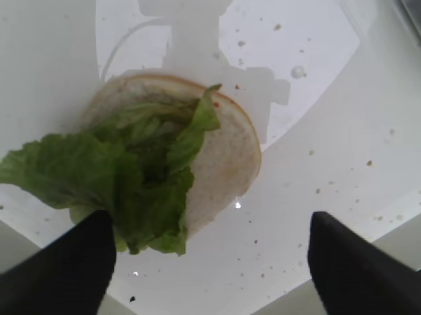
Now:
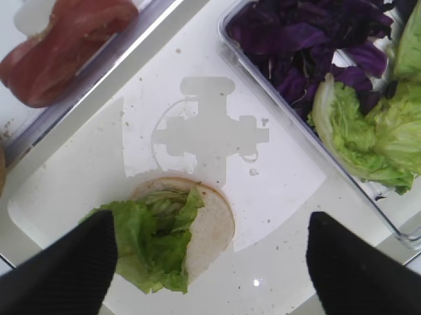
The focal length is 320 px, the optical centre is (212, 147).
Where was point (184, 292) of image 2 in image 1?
[180, 253]
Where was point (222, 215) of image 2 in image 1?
[243, 142]
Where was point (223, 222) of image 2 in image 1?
[244, 154]
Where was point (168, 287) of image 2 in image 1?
[158, 248]
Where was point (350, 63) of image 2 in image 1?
out of view
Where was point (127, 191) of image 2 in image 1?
[82, 99]
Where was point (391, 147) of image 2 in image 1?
out of view
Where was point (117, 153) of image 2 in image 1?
[58, 27]
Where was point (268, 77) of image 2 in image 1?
out of view
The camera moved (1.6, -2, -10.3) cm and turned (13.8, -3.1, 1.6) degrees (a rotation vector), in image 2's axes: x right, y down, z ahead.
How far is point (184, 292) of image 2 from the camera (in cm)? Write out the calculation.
Match in image 1: (180, 253)
Lens distortion: small
Corrected for the turn = (180, 253) rotated by (-13.8, 3.1, -1.6) degrees = (199, 348)
Parallax in y = 348 - 292 = 56 px
Pixels from centre = 348 - 147 = 201 px
Depth = (focal length * move down - pixels from centre * move ahead) / parallax = (320 * (-2) - 201 * (-10.3)) / 56 = (-640 - (-2070.3)) / 56 = 1430.3 / 56 = 25.5 cm
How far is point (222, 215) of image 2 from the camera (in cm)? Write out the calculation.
Match in image 1: (243, 142)
Lens distortion: small
Corrected for the turn = (243, 142) rotated by (-13.8, 3.1, -1.6) degrees = (263, 219)
Parallax in x = 263 - 222 = 41 px
Pixels from centre = 263 - 212 = 51 px
Depth = (focal length * move right - pixels from centre * move ahead) / parallax = (320 * 1.6 - 51 * (-10.3)) / 41 = (512 - (-525.3)) / 41 = 1037.3 / 41 = 25.3 cm
